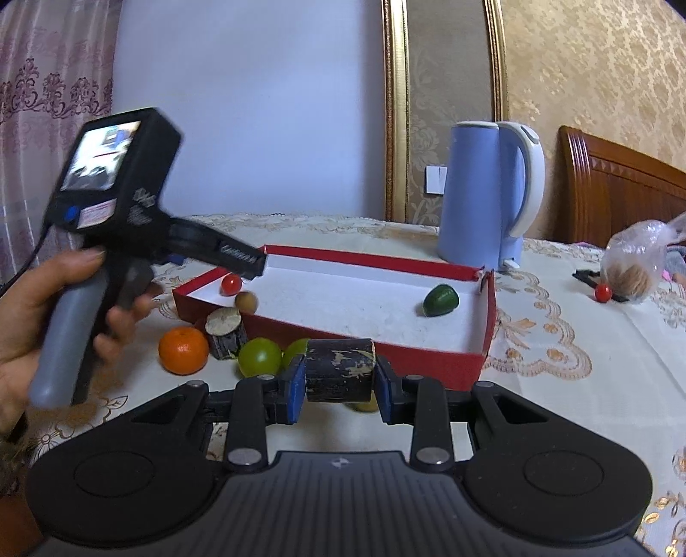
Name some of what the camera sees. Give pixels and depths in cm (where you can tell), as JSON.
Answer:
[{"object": "plastic bag", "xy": [639, 266]}, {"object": "green fruit", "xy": [440, 300], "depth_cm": 31.8}, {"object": "blue kettle", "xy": [484, 193], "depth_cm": 42.9}, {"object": "brown longan", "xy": [246, 300], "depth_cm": 31.8}, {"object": "cherry tomato", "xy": [231, 283]}]

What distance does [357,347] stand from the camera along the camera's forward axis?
137 millimetres

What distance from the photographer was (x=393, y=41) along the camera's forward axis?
0.789 meters

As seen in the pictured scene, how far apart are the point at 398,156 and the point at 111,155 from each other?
36.39 inches

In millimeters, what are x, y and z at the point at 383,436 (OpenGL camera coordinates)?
(27, -95, -185)

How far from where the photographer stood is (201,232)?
0.193m

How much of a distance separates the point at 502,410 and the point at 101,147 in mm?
223

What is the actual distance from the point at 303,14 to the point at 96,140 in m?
1.166

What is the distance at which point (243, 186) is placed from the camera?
3.742 ft

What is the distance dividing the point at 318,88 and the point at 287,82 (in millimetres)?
118

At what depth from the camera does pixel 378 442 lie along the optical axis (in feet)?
0.595

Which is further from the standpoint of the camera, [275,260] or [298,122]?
[298,122]

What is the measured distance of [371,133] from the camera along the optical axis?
1017mm

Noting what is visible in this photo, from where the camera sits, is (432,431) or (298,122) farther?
(298,122)

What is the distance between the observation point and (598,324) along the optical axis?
0.292 metres

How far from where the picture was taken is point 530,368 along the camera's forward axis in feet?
0.778

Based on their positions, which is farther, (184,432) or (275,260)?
(275,260)

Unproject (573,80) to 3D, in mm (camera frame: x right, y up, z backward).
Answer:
(870, 768, -763)
